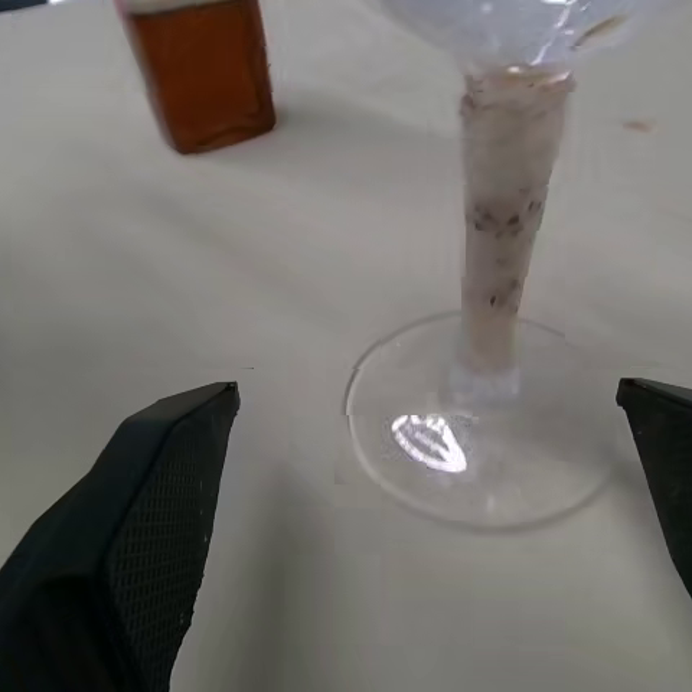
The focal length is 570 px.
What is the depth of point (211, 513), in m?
0.085
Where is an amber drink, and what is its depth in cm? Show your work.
Position in the image: (201, 72)
Edge pixels: (143, 78), (267, 60)
Size in pixels = √((267 - 143)² + (78 - 60)²) = 125 px
Physical size ≈ 5.6 cm
Depth = focal length · physical size / size in pixels = 570 · 5.6 / 125 = 25.5 cm
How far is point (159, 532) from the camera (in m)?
0.067
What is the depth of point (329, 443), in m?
0.135
